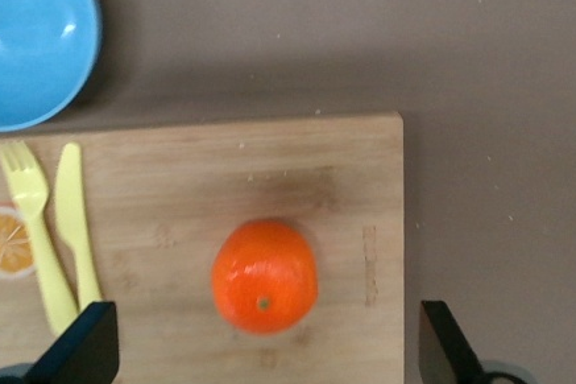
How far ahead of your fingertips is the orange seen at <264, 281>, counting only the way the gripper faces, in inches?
Estimated 6.3 in.
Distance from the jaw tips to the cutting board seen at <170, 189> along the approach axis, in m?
That'd be 0.206 m.
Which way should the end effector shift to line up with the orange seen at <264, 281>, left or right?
Left, that's it.
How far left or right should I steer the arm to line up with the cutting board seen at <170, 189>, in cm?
Best guess: 8.5 cm left.
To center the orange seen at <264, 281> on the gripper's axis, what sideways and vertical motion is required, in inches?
Go 0.6 in left and 2.2 in down.
